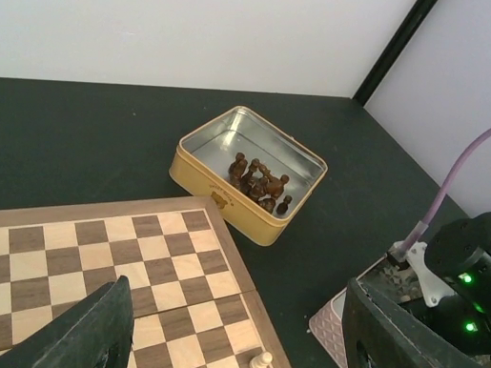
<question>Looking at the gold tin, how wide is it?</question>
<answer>about 19.7 cm</answer>
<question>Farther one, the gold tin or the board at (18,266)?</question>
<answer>the gold tin</answer>
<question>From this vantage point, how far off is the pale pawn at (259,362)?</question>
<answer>about 34.5 cm</answer>
